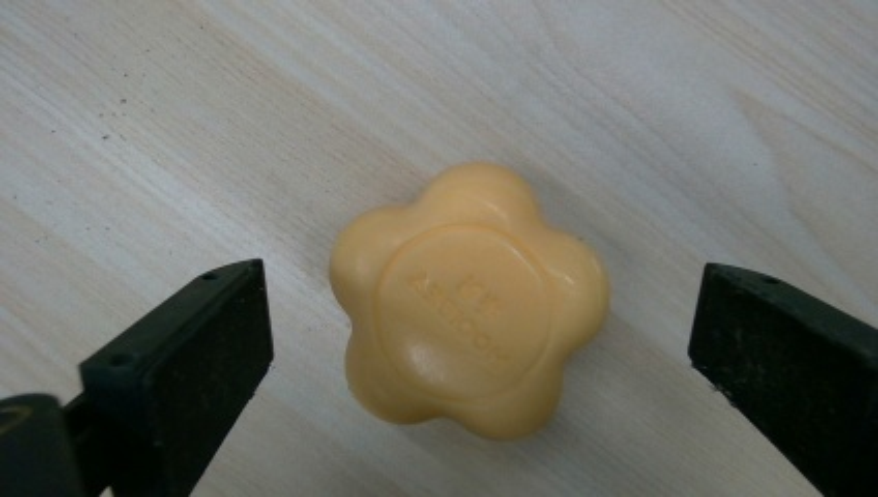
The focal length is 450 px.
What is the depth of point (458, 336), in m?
0.096
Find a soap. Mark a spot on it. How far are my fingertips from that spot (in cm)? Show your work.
Where the fingertips would meet: at (473, 274), depth ≈ 11.2 cm
Soap: at (471, 288), depth ≈ 9.6 cm
Forward = object depth − fingertip depth = 9.6 − 11.2 = -1.6 cm
Right of the fingertips ≈ -0.2 cm
Down from the fingertips ≈ 0.2 cm
Straight-line distance = √(forward² + right² + down²) = √((-1.6)² + (-0.2)² + 0.2²) = 1.6 cm
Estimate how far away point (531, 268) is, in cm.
9.6
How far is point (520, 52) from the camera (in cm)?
12.7
